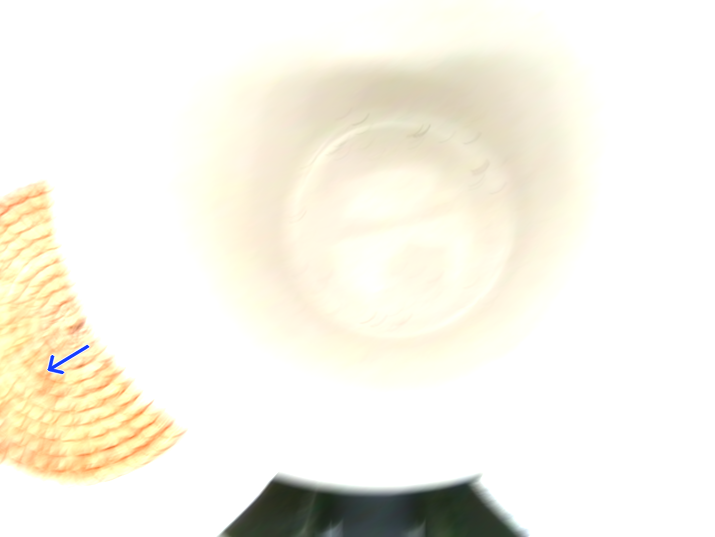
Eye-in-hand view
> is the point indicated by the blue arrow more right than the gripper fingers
No
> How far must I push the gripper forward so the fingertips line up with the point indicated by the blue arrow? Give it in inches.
1.9
